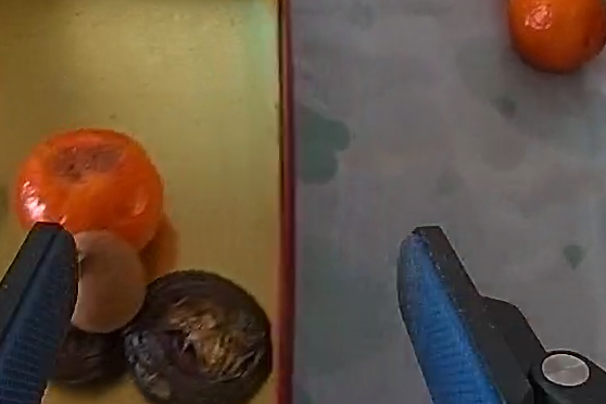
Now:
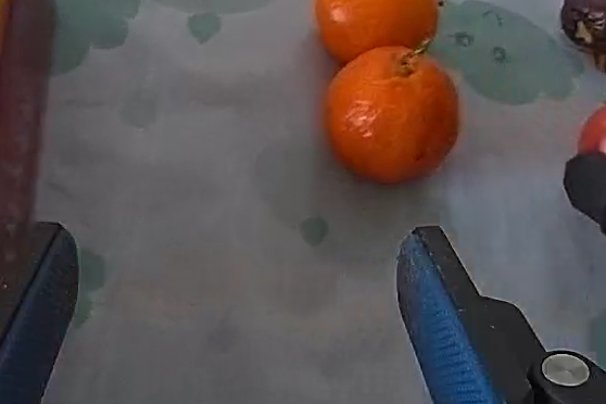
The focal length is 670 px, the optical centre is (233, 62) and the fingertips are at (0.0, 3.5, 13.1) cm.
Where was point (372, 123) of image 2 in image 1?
[550, 17]
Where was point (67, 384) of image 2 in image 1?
[325, 225]
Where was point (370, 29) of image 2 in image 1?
out of view
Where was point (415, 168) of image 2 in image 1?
[583, 54]
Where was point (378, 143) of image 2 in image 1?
[556, 33]
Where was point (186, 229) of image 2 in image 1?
[408, 105]
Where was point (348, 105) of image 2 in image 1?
[529, 6]
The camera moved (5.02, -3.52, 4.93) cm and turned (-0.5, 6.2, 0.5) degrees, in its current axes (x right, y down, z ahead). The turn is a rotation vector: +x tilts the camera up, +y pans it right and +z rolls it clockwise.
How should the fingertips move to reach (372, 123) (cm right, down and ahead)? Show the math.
In image 1: (550, 17)
Lens distortion: significant, but it mostly cancels in the depth
Without the rotation = (550, 17) rotated by (0.5, -6.2, -0.5) degrees = (465, 11)
Parallax in y = 11 - 123 = -112 px
Pixels from centre = 11 - 62 = -51 px
Depth = (focal length * move down - pixels from centre * move ahead) / parallax = (670 * (-3.52) - (-51) * 4.93) / (-112) = (-2358.4 - (-251.43)) / (-112) = -2106.97 / (-112) = 18.8 cm
Right of the camera = (x - centre x) * depth / focal length = (372 - 233) * 18.8 / 670 = 3.9 cm
Down from the camera = (y - centre y) * depth / focal length = (123 - 62) * 18.8 / 670 = 1.7 cm
Offset = (right, down, depth) - fingertips = (3.9, 1.7, 18.8) - (0.0, 3.5, 13.1) = (3.9, -1.8, 5.7) cm
Between the fingers? no
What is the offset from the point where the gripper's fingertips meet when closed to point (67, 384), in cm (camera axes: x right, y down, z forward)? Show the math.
In image 1: (325, 225)
Lens distortion: too large to triangulate
Depth ~ 15.7 cm
Right of the camera ~ -4.3 cm
Down from the camera ~ 8.4 cm
Offset = (right, down, depth) - fingertips = (-4.3, 8.4, 15.7) - (0.0, 3.5, 13.1) = (-4.3, 4.9, 2.6) cm
Between the fingers? no
